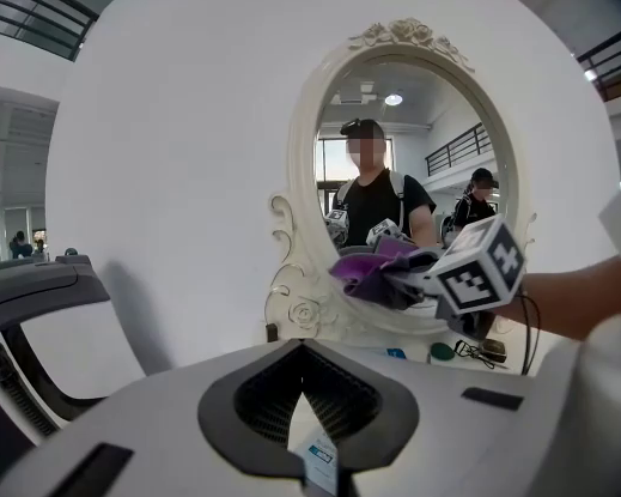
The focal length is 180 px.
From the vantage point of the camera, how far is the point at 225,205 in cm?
34.2

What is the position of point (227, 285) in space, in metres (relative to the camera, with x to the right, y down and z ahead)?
(-0.185, 0.083, 0.375)

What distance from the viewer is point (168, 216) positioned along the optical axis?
1.208 ft

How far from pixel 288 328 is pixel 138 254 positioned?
0.50 metres

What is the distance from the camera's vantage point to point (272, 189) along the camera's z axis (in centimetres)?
32.4

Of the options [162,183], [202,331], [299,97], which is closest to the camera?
[299,97]

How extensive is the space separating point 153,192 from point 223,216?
231mm

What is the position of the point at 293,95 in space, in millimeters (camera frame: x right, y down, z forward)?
(-29, -297, 289)

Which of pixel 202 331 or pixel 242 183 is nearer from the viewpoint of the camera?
pixel 242 183

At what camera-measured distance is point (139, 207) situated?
373mm

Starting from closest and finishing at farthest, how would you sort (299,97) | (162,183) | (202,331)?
(299,97) < (162,183) < (202,331)

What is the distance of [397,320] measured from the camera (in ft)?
1.04

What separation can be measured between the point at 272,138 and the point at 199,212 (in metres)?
0.22

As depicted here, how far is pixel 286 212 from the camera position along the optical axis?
32.0 cm

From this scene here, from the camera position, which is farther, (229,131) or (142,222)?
(142,222)

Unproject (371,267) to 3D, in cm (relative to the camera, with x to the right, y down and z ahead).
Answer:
(10.2, 3.1, 29.1)

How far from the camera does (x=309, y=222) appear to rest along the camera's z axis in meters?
0.31

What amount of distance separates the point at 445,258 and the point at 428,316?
0.723 ft

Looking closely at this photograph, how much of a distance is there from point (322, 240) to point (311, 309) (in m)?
0.14

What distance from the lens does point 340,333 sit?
34.4cm

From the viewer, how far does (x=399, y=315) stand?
32.1 centimetres

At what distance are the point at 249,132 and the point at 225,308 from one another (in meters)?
0.39
